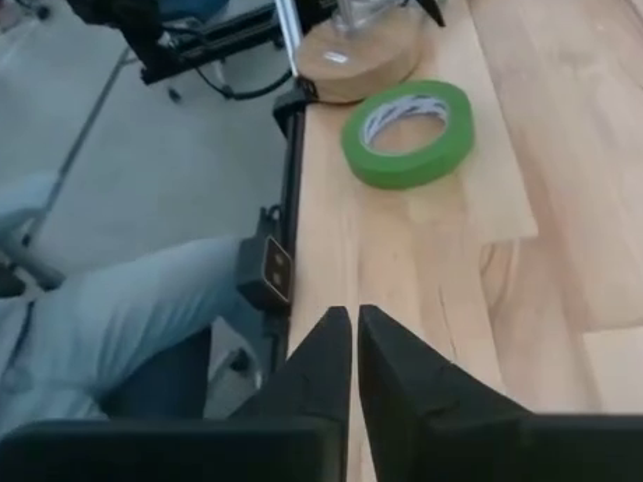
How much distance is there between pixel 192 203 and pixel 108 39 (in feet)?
7.83

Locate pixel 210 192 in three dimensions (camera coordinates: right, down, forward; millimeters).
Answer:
(-471, -206, 1920)

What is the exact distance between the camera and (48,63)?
3661mm

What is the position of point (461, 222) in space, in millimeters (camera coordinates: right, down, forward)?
(111, -14, 364)

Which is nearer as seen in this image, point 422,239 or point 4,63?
point 422,239

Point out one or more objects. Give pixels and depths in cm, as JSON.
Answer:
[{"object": "green tape roll", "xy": [411, 132], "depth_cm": 44.4}]

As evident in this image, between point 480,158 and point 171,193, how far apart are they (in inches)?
71.35

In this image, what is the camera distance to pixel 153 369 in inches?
28.62

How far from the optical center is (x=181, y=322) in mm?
743

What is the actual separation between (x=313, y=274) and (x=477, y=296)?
13.3 cm

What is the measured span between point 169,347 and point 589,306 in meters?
0.64

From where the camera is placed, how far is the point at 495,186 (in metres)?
0.37

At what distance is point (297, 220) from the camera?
0.43m

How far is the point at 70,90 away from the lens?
10.401ft

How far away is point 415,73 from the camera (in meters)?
0.50

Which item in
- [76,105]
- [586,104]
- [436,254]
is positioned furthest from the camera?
[76,105]

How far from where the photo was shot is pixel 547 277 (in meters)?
0.31

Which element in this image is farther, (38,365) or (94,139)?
(94,139)
